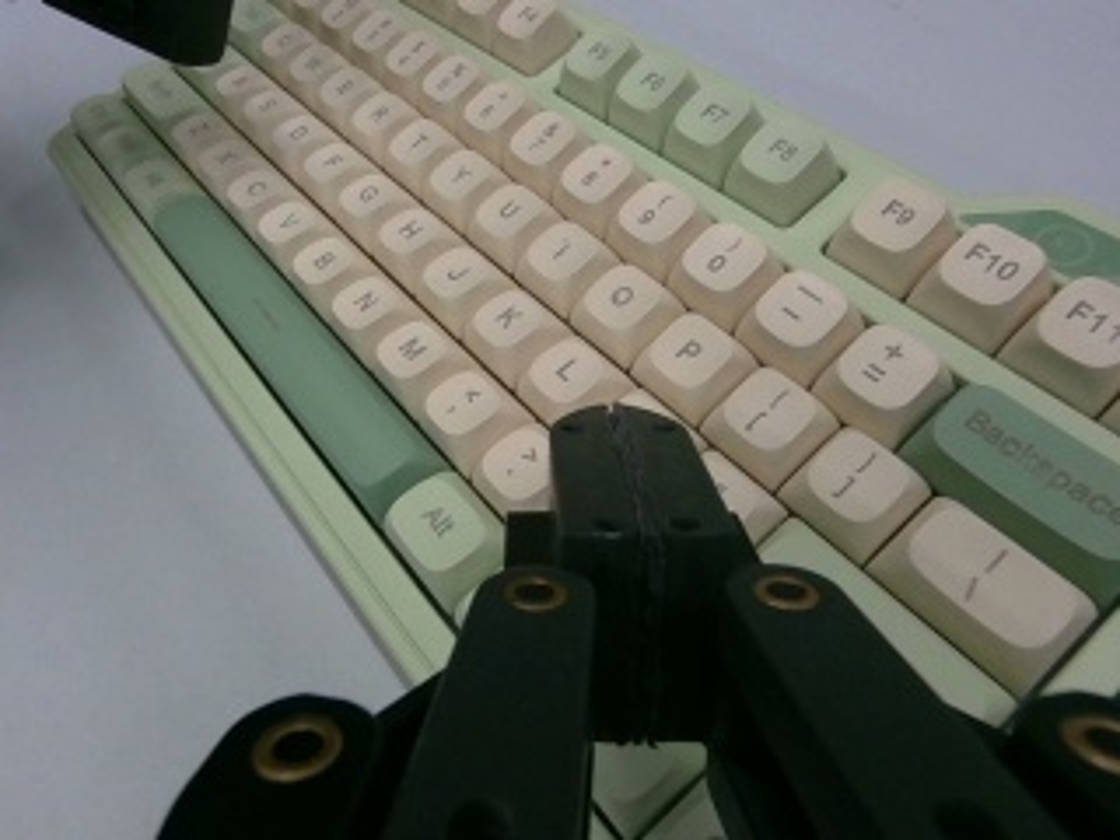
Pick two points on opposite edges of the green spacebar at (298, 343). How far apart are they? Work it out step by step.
True span ≈ 1.6 cm
Edges: (262, 372), (320, 327)
Span in the image = √((320 - 262)² + (372 - 327)²) = 73 px
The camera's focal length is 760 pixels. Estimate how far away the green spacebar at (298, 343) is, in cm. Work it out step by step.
Depth = focal length × true span / span in the image = 760 × 1.6 / 73 = 16.7 cm
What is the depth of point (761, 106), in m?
0.17
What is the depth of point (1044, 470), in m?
0.12
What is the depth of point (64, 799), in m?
0.15
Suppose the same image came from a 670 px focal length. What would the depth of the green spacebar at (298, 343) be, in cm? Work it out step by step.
Depth = focal length × true span / span in the image = 670 × 1.6 / 73 = 14.7 cm
